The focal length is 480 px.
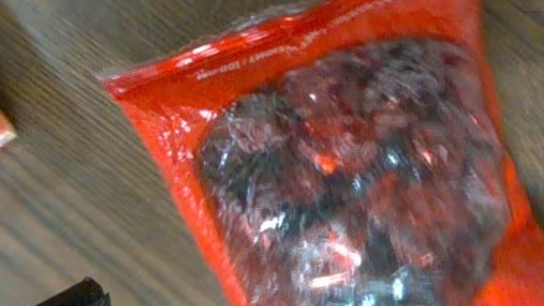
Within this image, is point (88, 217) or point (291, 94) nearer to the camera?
point (291, 94)

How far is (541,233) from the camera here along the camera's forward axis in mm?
139

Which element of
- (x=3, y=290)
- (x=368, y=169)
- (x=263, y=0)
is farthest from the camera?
(x=3, y=290)

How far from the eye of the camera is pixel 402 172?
4.74 inches

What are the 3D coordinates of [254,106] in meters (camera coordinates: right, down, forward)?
(-0.004, -0.013, 0.129)

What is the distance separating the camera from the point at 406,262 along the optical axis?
0.120m

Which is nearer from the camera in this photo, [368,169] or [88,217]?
[368,169]

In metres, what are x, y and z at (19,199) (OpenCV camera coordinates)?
(-0.086, 0.016, 0.176)

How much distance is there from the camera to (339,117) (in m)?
0.123

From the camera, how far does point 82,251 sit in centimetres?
17.5

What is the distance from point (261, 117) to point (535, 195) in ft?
0.305

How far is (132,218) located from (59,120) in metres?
0.042

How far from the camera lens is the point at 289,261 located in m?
0.128

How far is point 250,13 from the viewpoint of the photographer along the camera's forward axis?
15.5 centimetres

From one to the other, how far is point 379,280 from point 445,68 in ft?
0.193

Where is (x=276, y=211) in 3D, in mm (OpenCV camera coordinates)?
(2, 15, 128)

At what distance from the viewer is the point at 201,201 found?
13.5 cm

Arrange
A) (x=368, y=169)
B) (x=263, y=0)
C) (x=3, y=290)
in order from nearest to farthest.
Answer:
(x=368, y=169), (x=263, y=0), (x=3, y=290)

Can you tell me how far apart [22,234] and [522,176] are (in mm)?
171

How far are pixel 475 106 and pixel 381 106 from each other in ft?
0.086

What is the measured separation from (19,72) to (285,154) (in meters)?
0.103

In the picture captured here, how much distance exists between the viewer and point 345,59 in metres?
0.125

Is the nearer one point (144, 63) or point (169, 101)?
point (169, 101)
